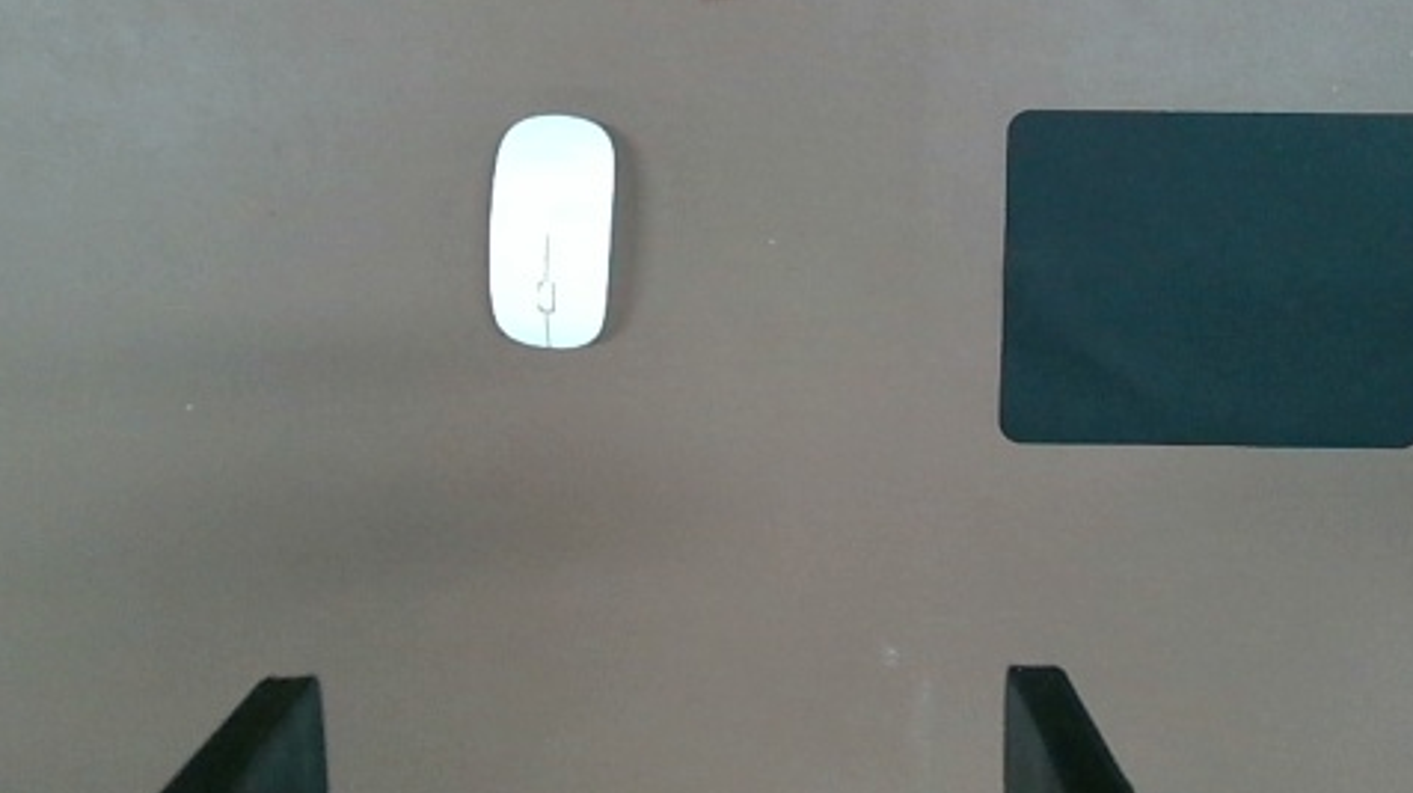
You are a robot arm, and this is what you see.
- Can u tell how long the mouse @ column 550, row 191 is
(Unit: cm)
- About 11 cm.
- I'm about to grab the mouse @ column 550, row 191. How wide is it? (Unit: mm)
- Maybe 57 mm.
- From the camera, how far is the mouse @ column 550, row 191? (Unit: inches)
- About 22 in.
